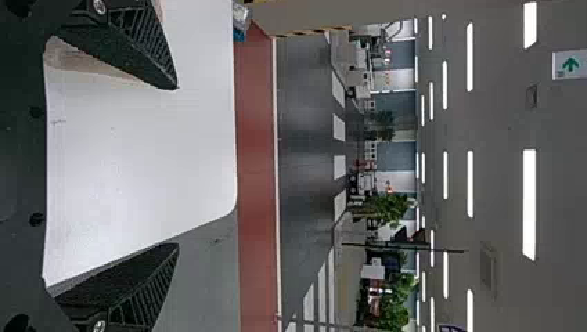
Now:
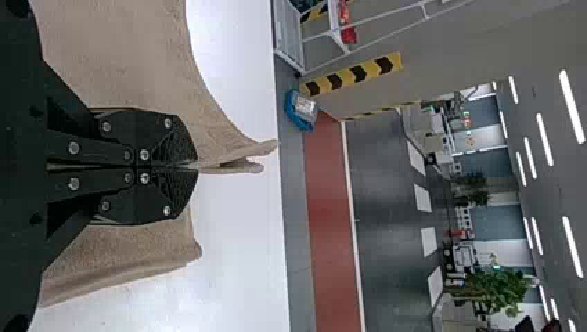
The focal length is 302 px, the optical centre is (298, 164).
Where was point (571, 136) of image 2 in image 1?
[463, 84]
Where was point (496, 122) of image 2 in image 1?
[411, 66]
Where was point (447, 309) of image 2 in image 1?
[347, 224]
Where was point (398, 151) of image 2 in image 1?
[323, 81]
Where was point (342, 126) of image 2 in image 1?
[273, 43]
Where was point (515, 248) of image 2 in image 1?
[406, 177]
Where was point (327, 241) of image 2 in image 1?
[251, 154]
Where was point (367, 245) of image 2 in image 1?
[287, 163]
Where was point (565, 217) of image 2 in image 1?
[445, 152]
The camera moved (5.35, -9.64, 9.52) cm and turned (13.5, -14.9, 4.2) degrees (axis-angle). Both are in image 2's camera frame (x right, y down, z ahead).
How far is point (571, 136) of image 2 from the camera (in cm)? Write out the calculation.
Match in image 1: (463, 84)
Lens distortion: small
With the camera's turn undone = (463, 84) rotated by (-13.5, 14.9, -4.2) degrees = (569, 132)
Disparity in y = 132 - 136 = -4 px, too small to triangulate
Depth by eye ~ 537.9 cm
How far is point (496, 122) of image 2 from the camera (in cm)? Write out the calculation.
Match in image 1: (411, 66)
Lens distortion: small
With the camera's turn undone = (411, 66) rotated by (-13.5, 14.9, -4.2) degrees = (497, 121)
Disparity in x = 497 - 496 = 1 px, too small to triangulate
Depth by eye ~ 1115.6 cm
